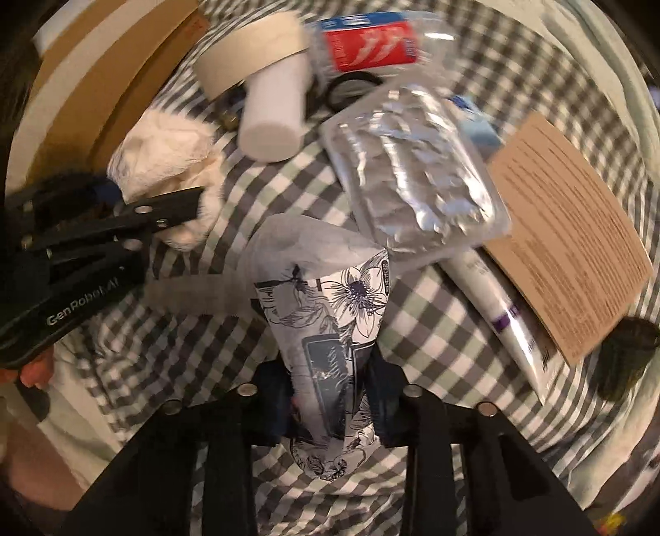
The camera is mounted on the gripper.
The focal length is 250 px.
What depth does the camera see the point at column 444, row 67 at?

12.2 centimeters.

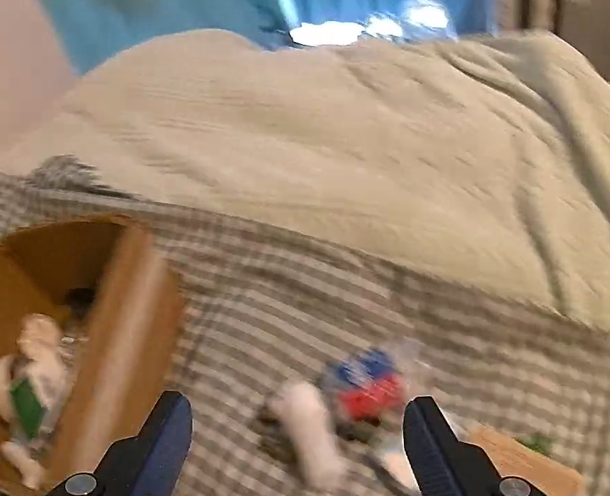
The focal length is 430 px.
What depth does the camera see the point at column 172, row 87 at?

71.6 centimeters.

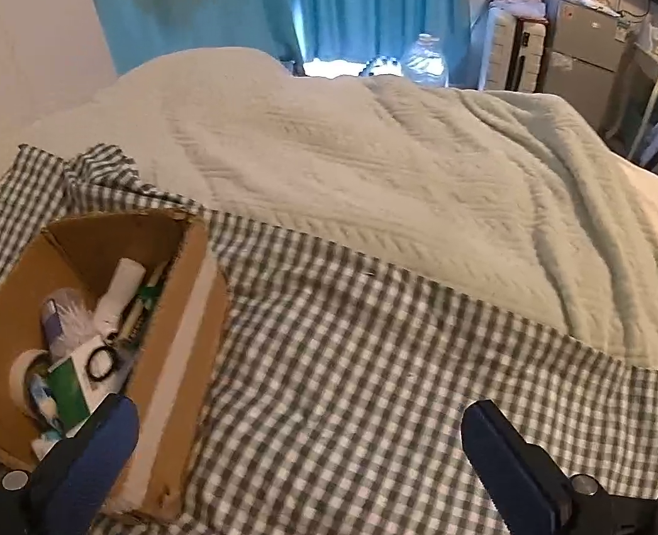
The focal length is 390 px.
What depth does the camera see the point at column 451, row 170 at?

56.8 centimeters.

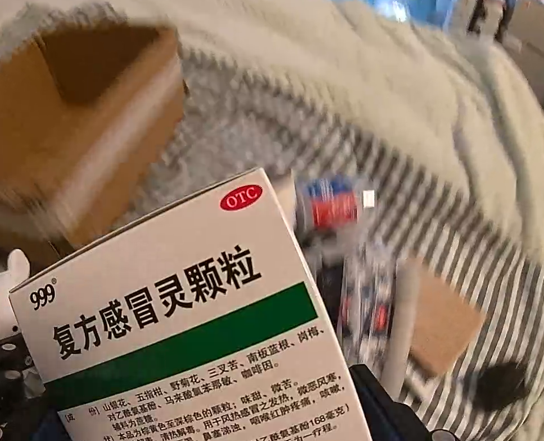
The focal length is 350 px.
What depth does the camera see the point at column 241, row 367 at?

7.7 centimeters.

